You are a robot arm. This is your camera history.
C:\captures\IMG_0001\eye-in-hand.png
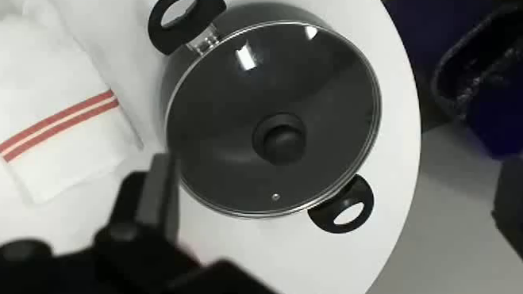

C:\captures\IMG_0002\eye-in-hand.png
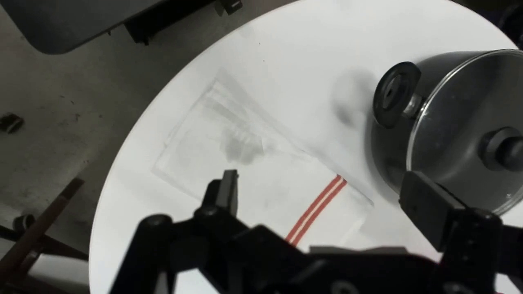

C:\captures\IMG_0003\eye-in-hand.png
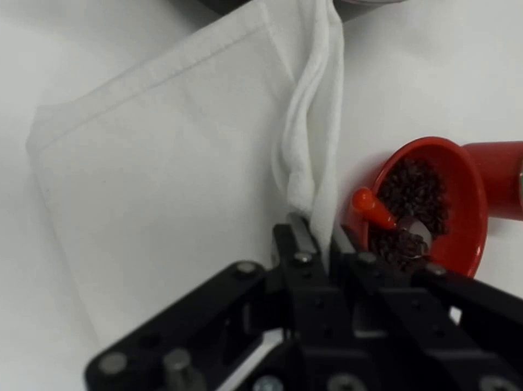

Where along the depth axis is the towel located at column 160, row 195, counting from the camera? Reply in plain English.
I'd say 7.7 in.

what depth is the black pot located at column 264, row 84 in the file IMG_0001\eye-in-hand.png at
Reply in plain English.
It's about 23.7 in away.

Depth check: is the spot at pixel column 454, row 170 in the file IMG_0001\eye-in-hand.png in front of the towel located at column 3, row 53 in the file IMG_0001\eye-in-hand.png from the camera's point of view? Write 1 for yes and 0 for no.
0

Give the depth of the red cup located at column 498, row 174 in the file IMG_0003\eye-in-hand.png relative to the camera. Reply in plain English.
Its depth is about 17.3 in.

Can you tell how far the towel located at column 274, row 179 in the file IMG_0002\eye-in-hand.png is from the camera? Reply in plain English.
Roughly 17.9 in.

